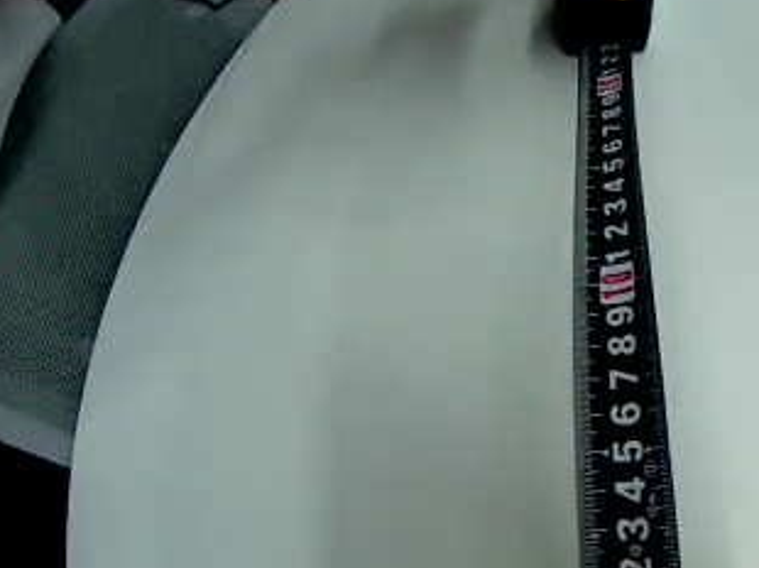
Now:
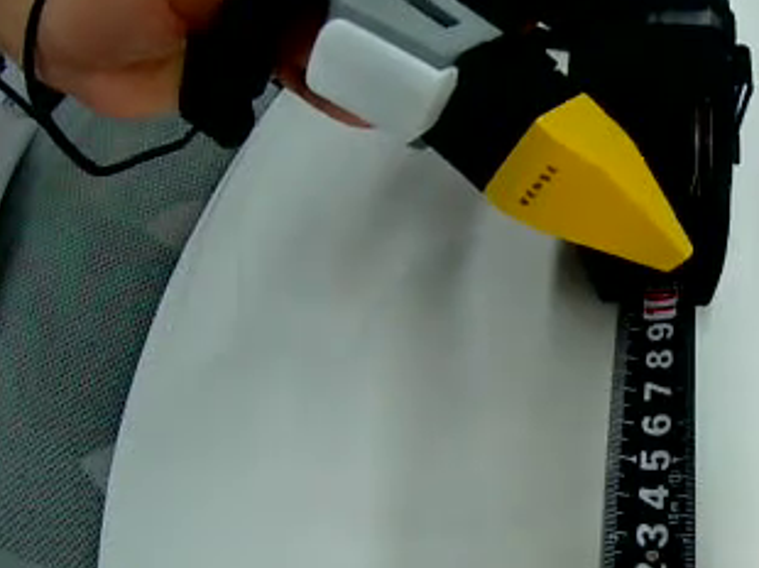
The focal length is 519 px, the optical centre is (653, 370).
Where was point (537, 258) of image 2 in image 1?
[518, 45]
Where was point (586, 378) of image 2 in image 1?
[556, 94]
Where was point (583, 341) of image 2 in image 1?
[554, 78]
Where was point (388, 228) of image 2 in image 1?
[397, 48]
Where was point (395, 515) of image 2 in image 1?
[406, 188]
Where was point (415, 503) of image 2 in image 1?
[424, 177]
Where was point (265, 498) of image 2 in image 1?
[285, 218]
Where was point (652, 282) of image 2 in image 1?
[602, 30]
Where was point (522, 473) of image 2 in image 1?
[510, 145]
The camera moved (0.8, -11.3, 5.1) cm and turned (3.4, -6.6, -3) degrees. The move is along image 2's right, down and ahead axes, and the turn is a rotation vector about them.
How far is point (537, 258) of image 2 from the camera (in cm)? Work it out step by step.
In image 1: (518, 45)
Lens distortion: too large to triangulate
Depth by eye ≈ 18.3 cm
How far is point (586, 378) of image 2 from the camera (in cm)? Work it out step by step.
In image 1: (556, 94)
Lens distortion: too large to triangulate
Depth by eye ≈ 16.0 cm
